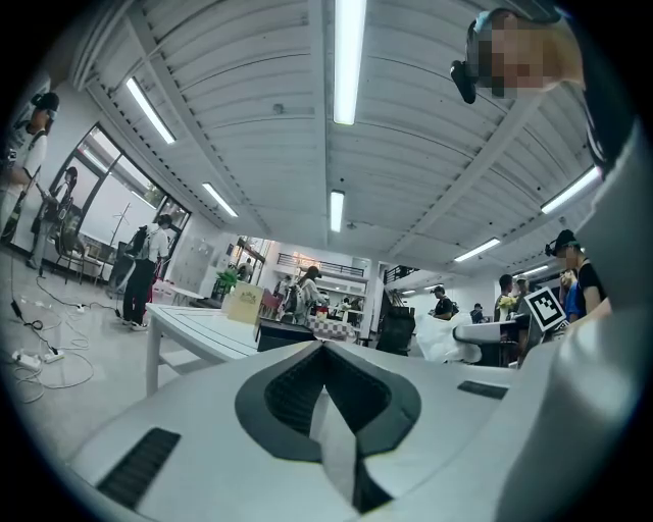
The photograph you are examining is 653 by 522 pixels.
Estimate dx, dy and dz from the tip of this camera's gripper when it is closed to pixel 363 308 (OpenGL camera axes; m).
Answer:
(0.950, -1.215, -3.798)

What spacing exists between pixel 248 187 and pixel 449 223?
4.280 meters

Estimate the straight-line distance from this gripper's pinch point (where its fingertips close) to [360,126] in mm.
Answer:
2170

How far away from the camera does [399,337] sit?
1931 mm

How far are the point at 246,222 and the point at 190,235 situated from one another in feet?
5.446

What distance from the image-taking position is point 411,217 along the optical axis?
112.27 inches

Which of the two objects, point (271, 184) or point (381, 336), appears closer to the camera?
point (381, 336)

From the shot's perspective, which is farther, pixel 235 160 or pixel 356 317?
pixel 356 317

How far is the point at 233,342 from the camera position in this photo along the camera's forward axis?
18.20 inches

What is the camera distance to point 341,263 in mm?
4860

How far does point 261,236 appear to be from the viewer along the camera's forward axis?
4.446 metres

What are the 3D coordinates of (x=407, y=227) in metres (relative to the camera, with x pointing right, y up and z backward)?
(1.811, 0.741, -3.214)

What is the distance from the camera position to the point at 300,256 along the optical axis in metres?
4.989

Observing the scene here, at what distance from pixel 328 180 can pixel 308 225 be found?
5.980 feet

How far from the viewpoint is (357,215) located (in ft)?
10.608

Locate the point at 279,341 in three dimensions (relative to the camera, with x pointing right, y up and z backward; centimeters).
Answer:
(-16.5, -27.6, -48.0)

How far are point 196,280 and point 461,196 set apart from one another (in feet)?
21.656

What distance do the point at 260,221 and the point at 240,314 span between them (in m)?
3.909

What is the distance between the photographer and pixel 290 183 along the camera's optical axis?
2646 mm

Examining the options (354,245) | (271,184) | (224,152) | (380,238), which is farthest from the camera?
(354,245)

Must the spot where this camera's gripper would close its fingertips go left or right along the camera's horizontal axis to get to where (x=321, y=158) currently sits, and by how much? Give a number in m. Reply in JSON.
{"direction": "left", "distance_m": 0.080}

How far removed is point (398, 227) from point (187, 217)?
5.541 meters

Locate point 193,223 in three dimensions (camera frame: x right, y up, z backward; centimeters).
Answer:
(-377.1, 103.8, -347.0)

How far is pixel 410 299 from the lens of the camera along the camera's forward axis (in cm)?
553.4

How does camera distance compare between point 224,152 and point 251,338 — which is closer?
point 251,338

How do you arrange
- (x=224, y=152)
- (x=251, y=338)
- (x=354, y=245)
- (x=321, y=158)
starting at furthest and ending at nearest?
(x=354, y=245) > (x=224, y=152) > (x=321, y=158) > (x=251, y=338)

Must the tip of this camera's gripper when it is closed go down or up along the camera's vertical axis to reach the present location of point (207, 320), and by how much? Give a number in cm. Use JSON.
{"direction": "down", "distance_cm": 22.7}
